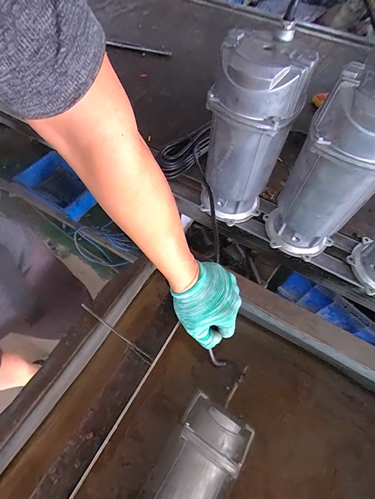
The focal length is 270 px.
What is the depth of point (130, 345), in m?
0.435
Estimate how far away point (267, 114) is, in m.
0.409
